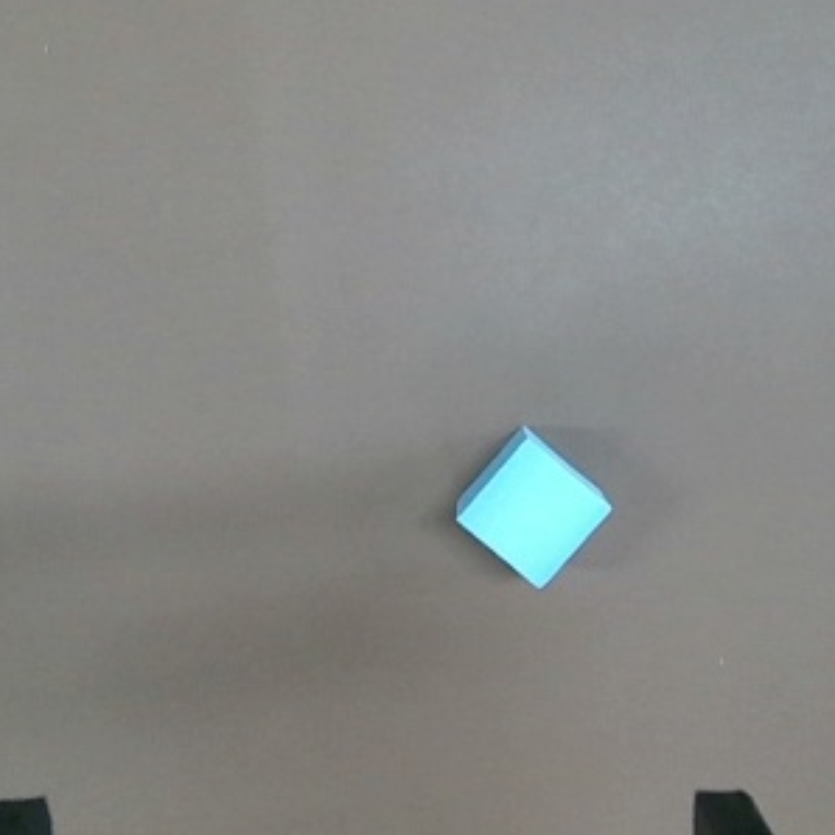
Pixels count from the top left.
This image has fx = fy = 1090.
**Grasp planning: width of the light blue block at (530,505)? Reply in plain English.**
3 inches

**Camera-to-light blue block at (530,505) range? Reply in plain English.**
23 inches or so.

